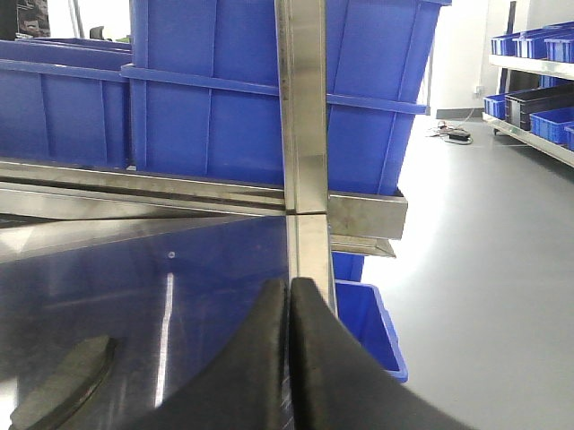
The surface at (37,232) sits deeper in the scene than the surface at (106,299), by 170 millimetres.
Between the surface at (447,269) and the surface at (281,57), the object deeper in the scene is the surface at (447,269).
The actual distance between the surface at (568,227) and the surface at (281,57) is close to 2603 millimetres.
The surface at (106,299) and the surface at (42,189) are 304 millimetres apart.
The segment joining the surface at (37,232) and the surface at (201,355) has a length of 385 millimetres.
Looking through the camera, the surface at (568,227) is about 2576 millimetres away.
Of the surface at (201,355) and the surface at (42,189), the one nearer the lens is the surface at (201,355).
